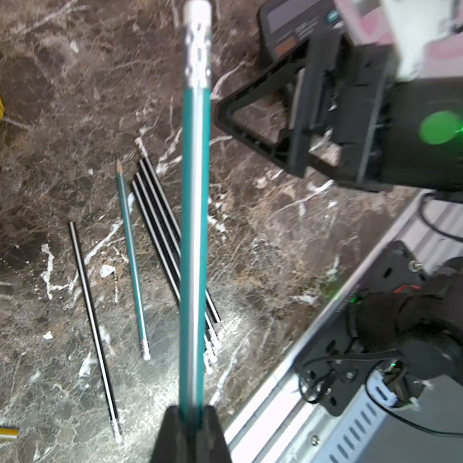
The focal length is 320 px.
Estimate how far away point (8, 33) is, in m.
0.303
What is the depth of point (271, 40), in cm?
34.6
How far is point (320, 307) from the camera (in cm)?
35.7
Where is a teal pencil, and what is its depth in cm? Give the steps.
Position in the image: (120, 179)
Opposite edges: (117, 159), (146, 359)
Apparent size = sqrt((146 - 117)^2 + (359 - 159)^2) = 202 px
Actual size: about 18.0 cm
Distance = focal length * actual size / apparent size = 320 * 18.0 / 202 = 28.5 cm
